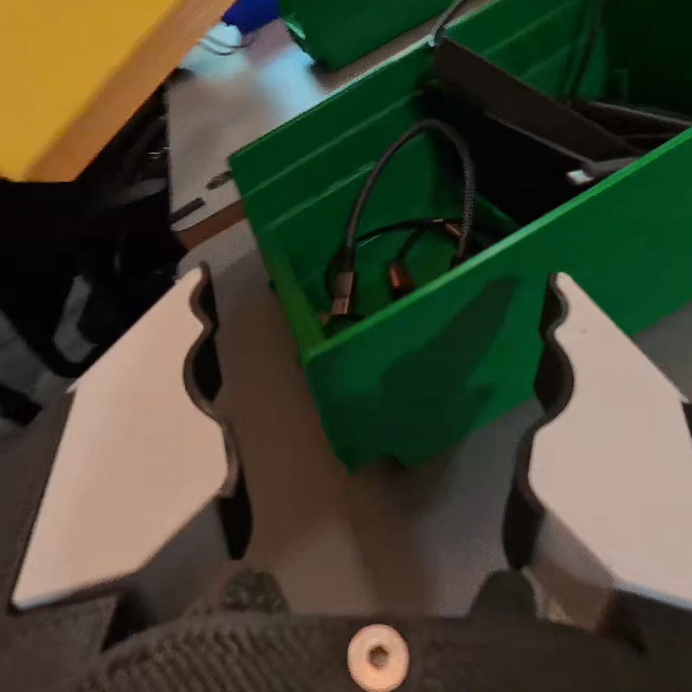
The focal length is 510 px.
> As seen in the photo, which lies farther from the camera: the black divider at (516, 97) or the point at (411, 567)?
black divider at (516, 97)
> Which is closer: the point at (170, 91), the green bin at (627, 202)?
green bin at (627, 202)
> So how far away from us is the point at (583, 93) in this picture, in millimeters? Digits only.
336
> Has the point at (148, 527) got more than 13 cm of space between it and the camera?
no
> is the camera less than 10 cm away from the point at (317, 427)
no
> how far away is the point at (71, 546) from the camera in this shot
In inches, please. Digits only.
2.7
